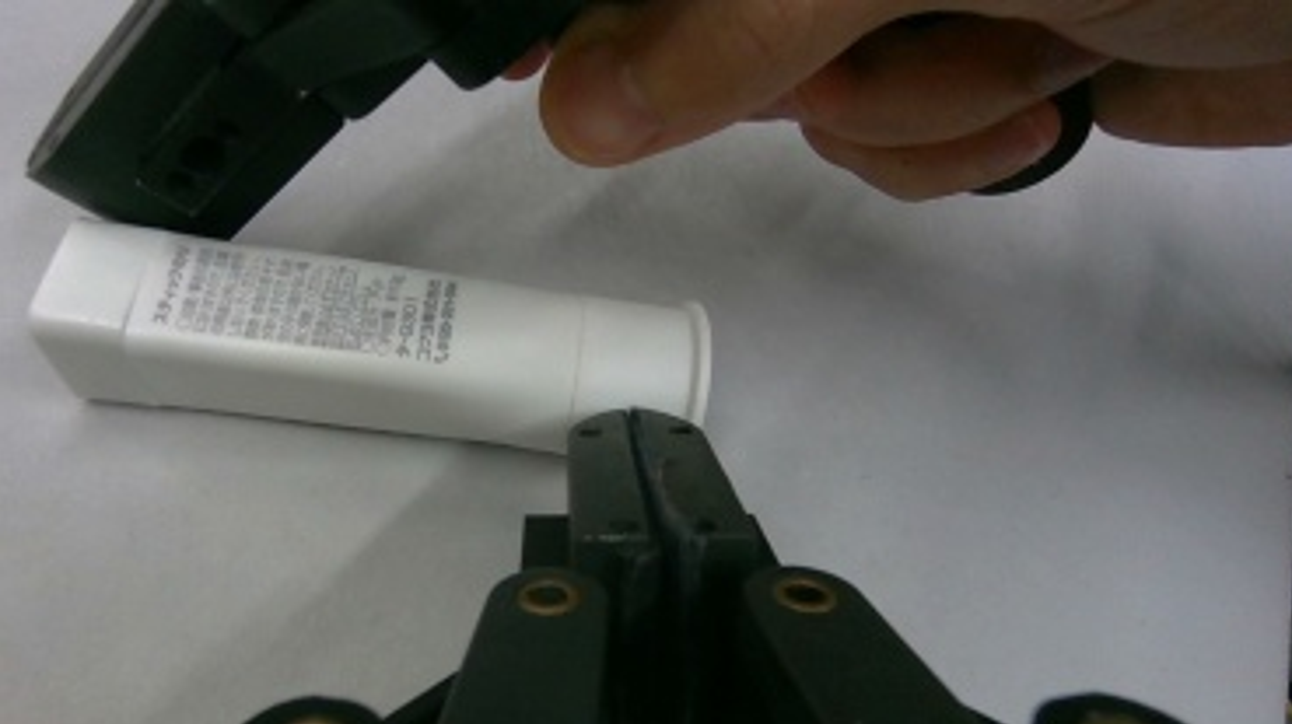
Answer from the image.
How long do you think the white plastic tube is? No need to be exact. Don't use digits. nine centimetres
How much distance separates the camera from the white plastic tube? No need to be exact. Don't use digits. eleven centimetres
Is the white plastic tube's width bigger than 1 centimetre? yes
